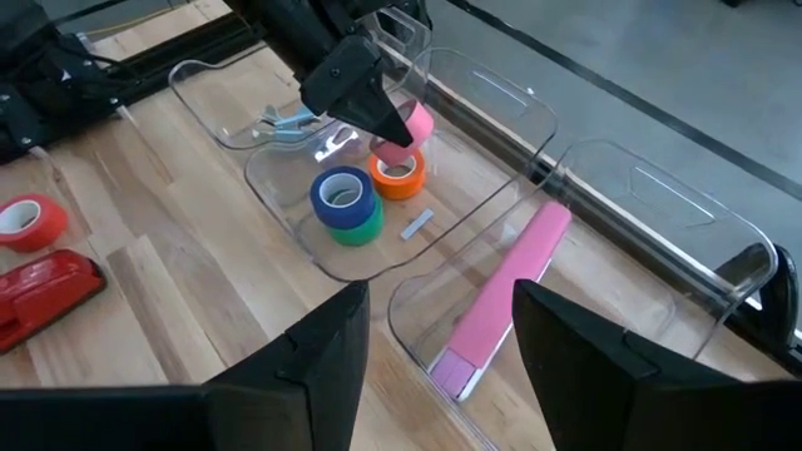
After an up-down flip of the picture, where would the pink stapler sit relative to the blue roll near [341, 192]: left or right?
right
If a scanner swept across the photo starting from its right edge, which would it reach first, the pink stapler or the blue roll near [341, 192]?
the pink stapler
